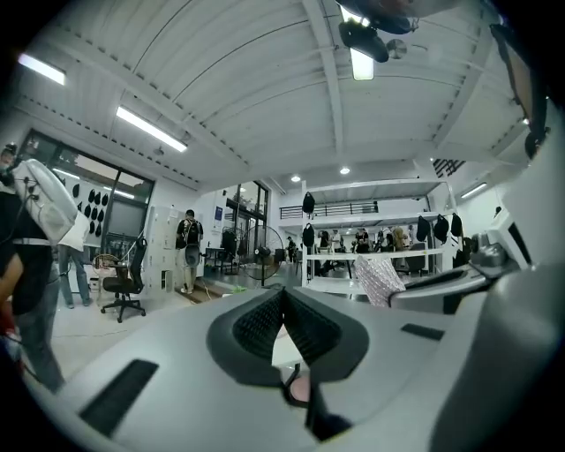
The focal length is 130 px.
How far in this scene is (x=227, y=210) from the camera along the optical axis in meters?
4.707

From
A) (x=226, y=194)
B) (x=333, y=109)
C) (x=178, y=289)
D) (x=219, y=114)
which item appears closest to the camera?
(x=333, y=109)

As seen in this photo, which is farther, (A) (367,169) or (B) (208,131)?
(A) (367,169)

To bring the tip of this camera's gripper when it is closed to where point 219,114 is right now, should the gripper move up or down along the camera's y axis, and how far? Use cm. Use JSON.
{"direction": "up", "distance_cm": 160.8}

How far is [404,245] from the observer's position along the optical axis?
254.4 centimetres

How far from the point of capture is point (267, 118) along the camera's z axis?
163.6cm

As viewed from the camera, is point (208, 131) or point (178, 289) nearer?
point (208, 131)

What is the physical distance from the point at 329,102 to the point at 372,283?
207.8 centimetres

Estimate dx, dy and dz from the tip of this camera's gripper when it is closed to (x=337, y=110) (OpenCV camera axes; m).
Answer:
(0.670, -1.413, 1.145)

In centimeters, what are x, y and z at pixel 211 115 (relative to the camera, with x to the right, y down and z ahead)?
(-101.8, -155.9, 147.3)

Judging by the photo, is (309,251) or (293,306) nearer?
(293,306)

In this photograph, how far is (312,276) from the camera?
1.933 meters

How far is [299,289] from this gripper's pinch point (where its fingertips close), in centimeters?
1.1

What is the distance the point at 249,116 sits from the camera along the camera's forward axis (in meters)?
1.592

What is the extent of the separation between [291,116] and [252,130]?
0.666 meters

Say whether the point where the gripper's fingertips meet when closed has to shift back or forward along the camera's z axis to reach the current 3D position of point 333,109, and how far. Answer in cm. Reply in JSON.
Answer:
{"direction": "forward", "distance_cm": 112.9}

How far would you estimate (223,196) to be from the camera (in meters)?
4.526

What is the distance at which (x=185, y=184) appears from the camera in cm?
310.9

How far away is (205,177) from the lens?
3.180 m

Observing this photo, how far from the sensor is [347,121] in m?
1.564

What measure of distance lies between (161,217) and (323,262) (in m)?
3.513

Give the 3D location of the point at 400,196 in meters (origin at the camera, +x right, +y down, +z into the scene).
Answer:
(1.841, -0.407, 1.636)

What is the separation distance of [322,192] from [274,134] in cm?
125.5

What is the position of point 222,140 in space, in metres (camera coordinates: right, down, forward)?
(-1.047, -1.460, 2.031)

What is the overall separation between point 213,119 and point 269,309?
2407 mm

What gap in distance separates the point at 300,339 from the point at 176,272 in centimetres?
354.7

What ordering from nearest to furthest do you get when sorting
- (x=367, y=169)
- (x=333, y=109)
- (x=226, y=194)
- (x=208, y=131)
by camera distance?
1. (x=333, y=109)
2. (x=208, y=131)
3. (x=367, y=169)
4. (x=226, y=194)
